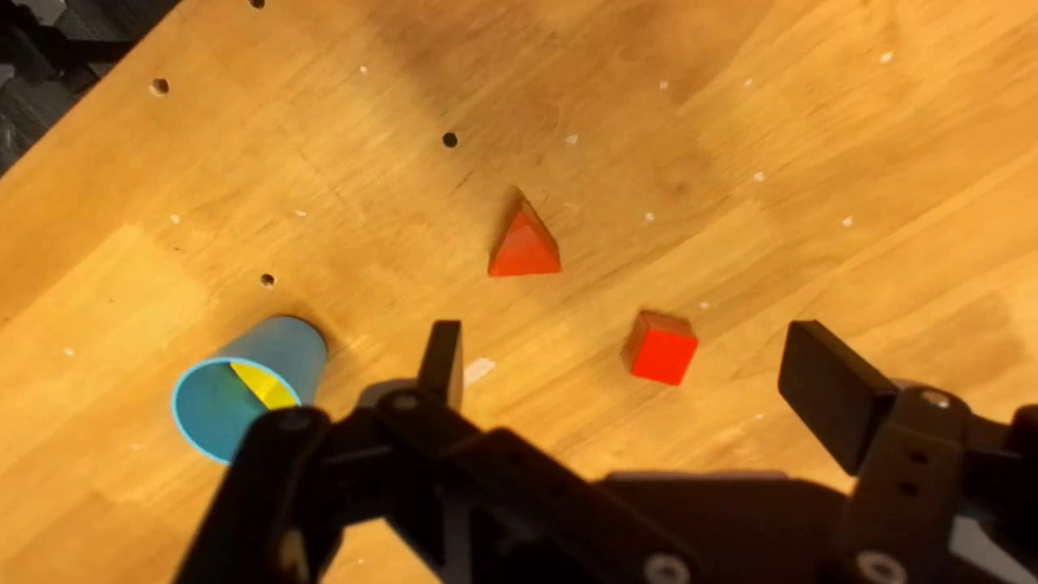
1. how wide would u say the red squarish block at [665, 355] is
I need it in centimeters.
5 centimeters
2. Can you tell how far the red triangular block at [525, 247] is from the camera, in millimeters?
381 millimeters
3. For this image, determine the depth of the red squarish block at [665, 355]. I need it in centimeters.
42 centimeters
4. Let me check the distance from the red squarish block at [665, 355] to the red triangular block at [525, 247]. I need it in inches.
5 inches
